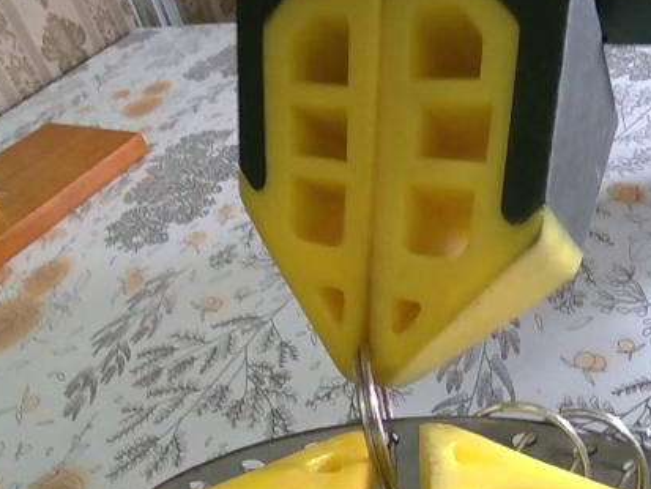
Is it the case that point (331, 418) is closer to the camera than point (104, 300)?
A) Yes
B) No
A) Yes
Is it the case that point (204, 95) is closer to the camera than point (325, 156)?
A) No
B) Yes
A) No
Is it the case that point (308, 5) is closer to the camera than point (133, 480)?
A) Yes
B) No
A) Yes
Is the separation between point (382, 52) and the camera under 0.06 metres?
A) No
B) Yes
A) No
